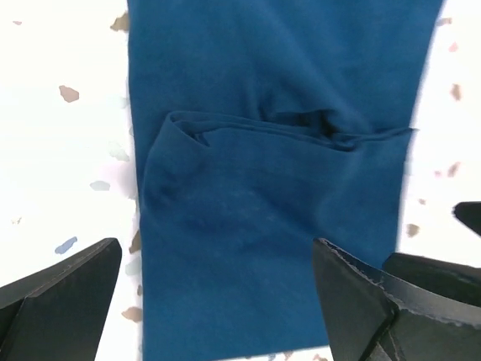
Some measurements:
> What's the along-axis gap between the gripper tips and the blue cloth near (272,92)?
10.3cm
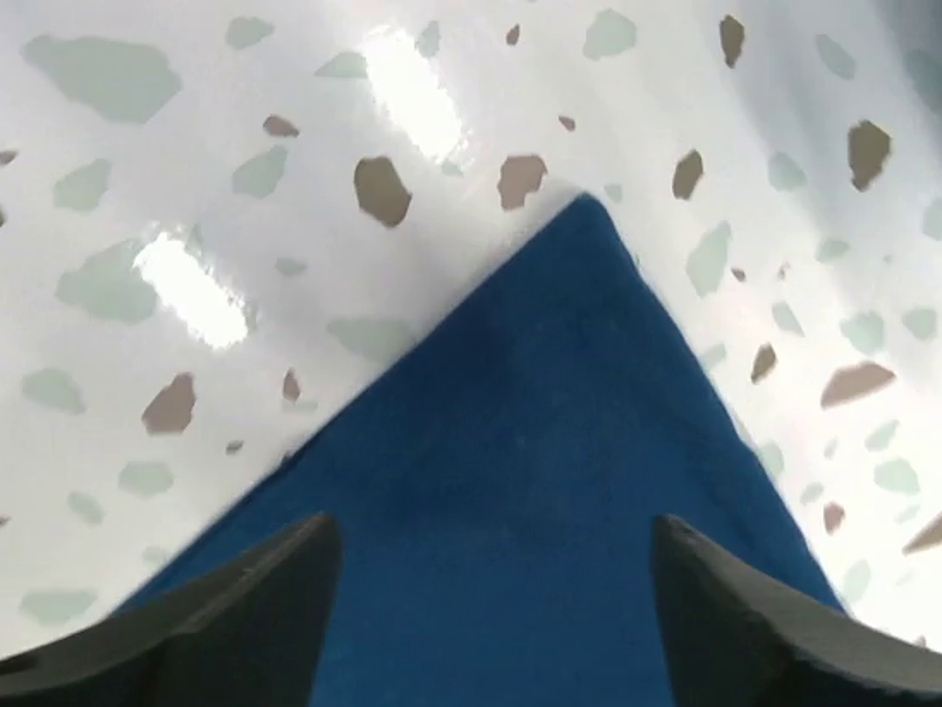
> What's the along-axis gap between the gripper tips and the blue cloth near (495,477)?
4.9cm
